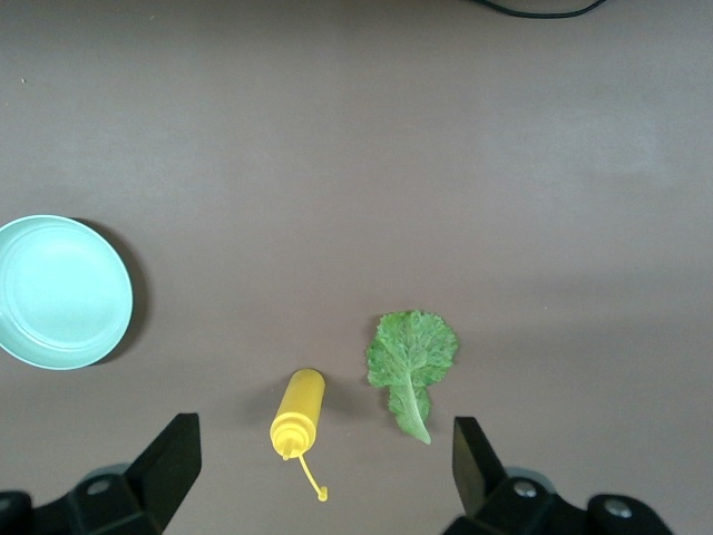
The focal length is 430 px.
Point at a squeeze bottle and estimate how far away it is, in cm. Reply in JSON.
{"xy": [296, 415], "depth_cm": 44.3}
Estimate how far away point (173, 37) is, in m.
0.518
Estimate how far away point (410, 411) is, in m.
0.560
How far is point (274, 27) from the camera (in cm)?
51.7
